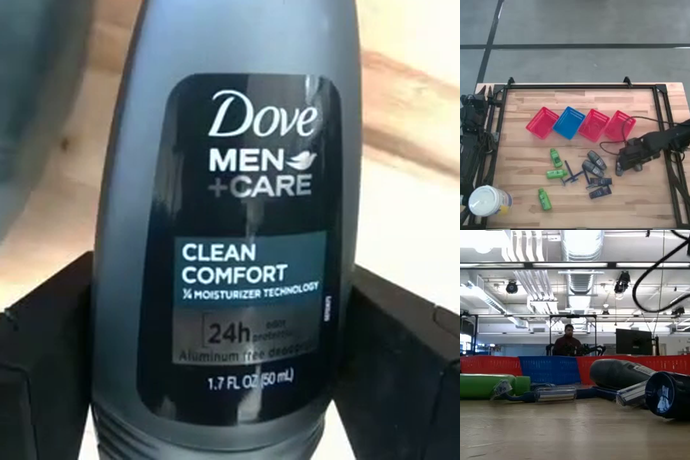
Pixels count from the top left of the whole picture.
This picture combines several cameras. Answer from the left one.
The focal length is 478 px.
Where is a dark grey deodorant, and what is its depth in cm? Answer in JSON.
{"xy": [213, 212], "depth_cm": 7.0}
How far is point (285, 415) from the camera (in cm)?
7.6
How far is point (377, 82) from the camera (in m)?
0.12
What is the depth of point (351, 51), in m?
0.07
